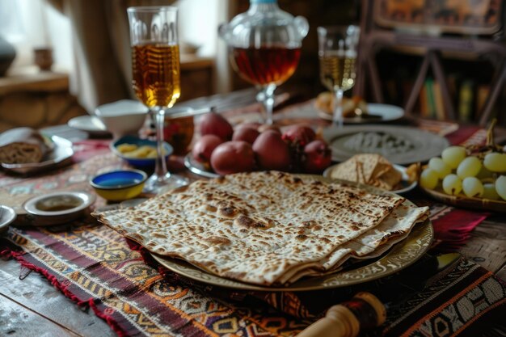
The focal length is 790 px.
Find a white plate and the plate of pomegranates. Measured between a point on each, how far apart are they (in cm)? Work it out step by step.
White plate: at (398, 167), depth ~ 97.8 cm
Plate of pomegranates: at (255, 148), depth ~ 96.2 cm
Difference in the image plane ~ 17.7 cm
Depth difference = 97.8 - 96.2 = 1.6 cm
Distance = sqrt(difference in the image plane**2 + depth difference**2) = sqrt(17.7**2 + 1.6**2) = 17.8 cm
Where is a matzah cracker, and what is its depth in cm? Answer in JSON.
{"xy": [254, 222], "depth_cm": 77.7}
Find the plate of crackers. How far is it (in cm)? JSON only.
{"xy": [375, 173], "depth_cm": 91.1}
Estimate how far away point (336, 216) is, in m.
0.79
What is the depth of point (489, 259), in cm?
79.5
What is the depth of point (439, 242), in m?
0.81
